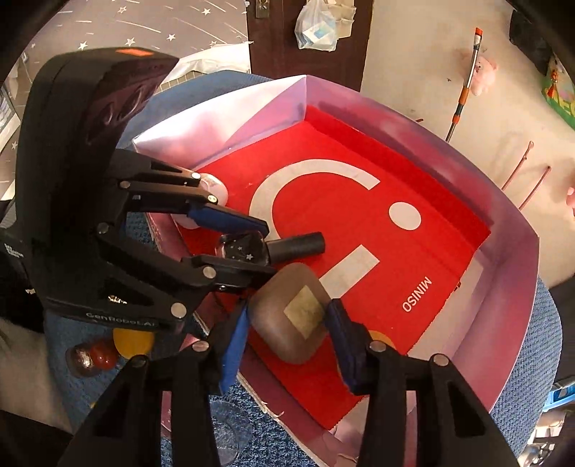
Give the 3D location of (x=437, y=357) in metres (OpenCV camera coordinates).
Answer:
(0.058, 0.042, 0.063)

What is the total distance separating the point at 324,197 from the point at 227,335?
14.9cm

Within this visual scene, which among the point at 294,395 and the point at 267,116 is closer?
the point at 294,395

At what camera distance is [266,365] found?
128mm

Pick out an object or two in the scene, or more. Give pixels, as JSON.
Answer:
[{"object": "blue cloth", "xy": [531, 359]}]

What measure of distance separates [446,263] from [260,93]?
0.259 m

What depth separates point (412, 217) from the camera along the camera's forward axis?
0.180 metres

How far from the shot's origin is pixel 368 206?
190mm

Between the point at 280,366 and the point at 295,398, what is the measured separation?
0.024 m

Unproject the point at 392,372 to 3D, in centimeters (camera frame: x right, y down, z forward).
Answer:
(3.5, 4.1, 6.0)

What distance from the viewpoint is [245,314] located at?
109mm

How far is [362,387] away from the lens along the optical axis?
0.209 feet

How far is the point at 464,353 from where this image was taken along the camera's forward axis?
11.0 centimetres

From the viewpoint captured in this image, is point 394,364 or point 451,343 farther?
point 451,343

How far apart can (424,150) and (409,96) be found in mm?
1217

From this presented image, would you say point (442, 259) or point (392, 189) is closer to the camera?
point (442, 259)

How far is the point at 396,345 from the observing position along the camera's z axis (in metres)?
0.128

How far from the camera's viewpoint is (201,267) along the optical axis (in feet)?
0.340
